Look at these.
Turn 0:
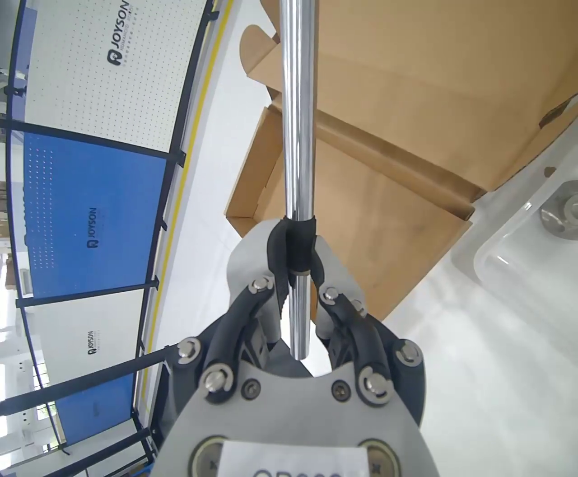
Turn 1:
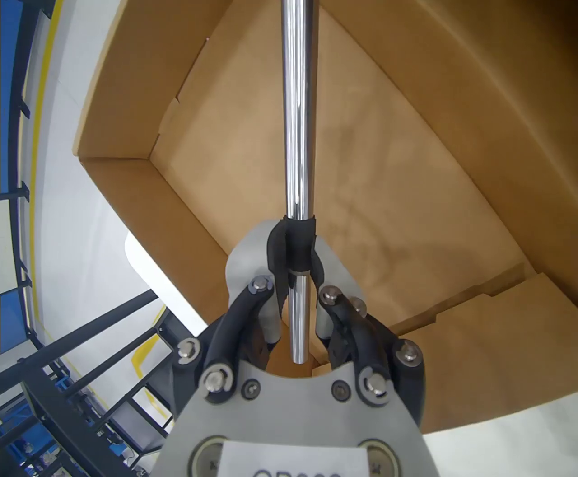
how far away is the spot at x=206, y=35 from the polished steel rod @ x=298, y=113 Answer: 14.6 centimetres
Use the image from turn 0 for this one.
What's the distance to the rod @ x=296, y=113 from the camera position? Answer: 9.8 centimetres
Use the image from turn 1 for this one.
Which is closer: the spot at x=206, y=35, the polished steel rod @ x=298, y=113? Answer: The polished steel rod @ x=298, y=113
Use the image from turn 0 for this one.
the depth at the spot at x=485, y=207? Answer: 22.6 centimetres
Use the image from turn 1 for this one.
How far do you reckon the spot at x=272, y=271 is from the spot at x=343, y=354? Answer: 4.6 centimetres
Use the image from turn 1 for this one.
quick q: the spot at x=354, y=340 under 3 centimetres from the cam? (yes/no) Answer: No
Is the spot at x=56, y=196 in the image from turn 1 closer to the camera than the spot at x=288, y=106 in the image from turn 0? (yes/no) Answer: No
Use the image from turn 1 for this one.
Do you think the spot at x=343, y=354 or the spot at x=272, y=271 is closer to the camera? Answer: The spot at x=343, y=354
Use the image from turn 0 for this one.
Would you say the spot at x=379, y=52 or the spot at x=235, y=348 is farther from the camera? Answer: The spot at x=379, y=52
